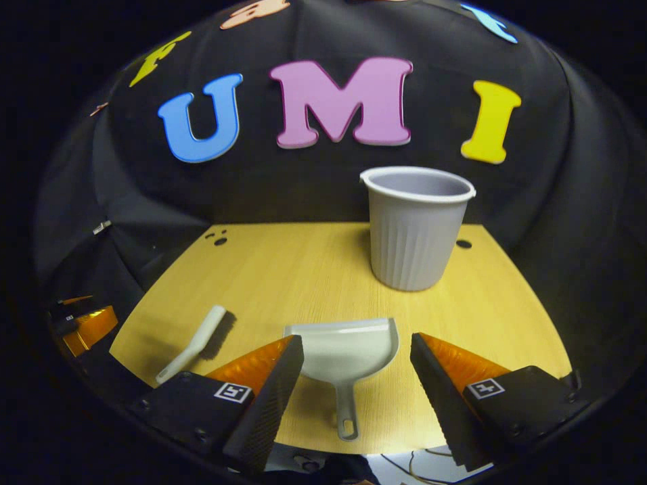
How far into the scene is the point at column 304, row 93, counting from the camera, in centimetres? I'd estimate 44.2 centimetres.
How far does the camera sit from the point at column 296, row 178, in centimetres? Estimated at 63.9 centimetres.
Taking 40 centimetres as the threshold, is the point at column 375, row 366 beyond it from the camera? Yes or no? no
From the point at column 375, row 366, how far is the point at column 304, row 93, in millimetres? That's roughly 709 millimetres.
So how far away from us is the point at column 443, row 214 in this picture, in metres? About 0.315 metres from the camera.
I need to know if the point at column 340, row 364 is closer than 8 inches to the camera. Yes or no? no
